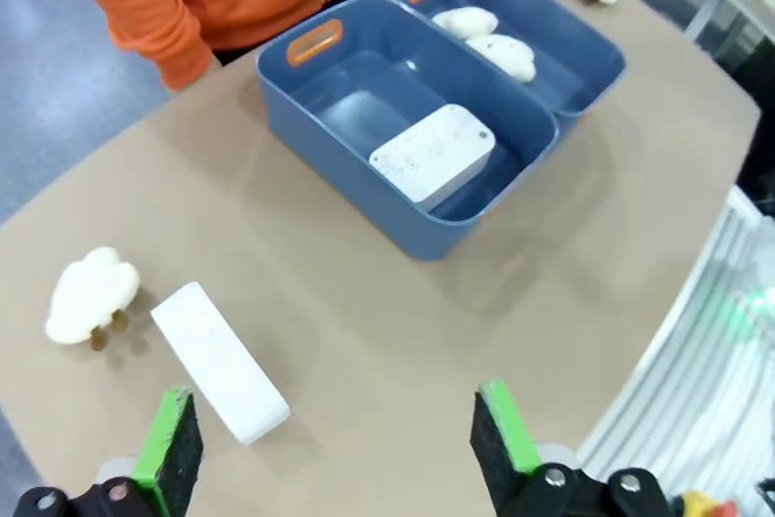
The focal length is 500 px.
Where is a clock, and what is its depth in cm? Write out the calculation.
Location: (433, 155)
Opposite edges: (413, 124), (460, 186)
Size in pixels = sqrt((460 - 413)**2 + (186 - 124)**2) = 78 px
Actual size ~ 7.9 cm
Distance = focal length * actual size / size in pixels = 500 * 7.9 / 78 = 50.6 cm
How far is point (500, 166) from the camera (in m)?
0.54
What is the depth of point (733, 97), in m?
0.67
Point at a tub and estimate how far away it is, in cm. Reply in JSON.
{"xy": [358, 197], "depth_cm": 48.4}
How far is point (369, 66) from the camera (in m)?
0.58
